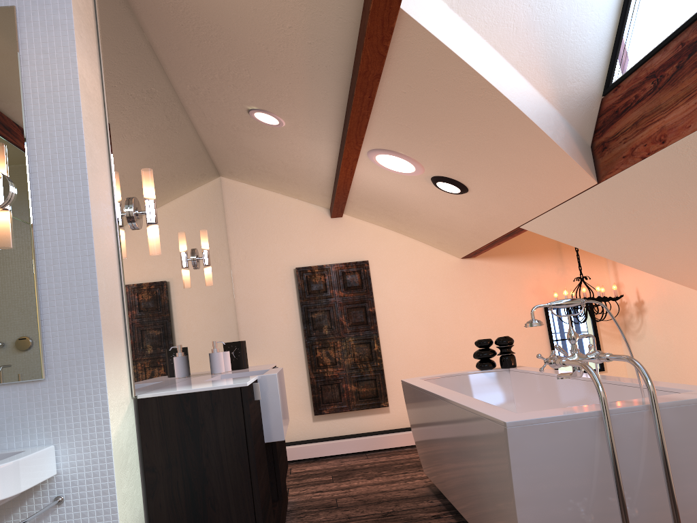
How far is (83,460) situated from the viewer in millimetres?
1747

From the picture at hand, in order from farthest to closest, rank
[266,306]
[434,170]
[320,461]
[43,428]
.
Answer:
[266,306]
[320,461]
[434,170]
[43,428]

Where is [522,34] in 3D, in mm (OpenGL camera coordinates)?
(710, 1025, -2462)

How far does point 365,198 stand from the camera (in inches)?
183

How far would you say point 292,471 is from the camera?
15.2 feet

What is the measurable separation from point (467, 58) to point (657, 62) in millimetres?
735

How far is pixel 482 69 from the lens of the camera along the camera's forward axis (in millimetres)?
2373

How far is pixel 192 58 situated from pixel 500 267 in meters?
3.37

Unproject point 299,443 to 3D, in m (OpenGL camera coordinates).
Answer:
(-0.41, -1.32, -5.04)

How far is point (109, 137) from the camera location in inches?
82.3

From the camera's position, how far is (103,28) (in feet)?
7.22

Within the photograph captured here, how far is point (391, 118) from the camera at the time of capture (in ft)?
9.98

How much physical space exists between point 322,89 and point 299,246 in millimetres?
2486

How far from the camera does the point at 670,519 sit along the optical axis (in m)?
1.95

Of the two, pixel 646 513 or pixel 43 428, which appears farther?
pixel 646 513

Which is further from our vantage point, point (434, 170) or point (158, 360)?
point (434, 170)

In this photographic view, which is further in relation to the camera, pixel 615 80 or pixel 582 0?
pixel 615 80

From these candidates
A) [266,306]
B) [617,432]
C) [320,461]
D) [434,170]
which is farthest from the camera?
[266,306]

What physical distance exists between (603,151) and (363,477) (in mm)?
2628

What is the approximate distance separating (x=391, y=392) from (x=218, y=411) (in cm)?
339

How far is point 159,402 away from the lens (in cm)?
201

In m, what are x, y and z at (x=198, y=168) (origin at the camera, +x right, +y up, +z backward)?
(-1.02, 0.79, -4.08)

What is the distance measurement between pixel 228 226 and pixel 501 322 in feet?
8.46
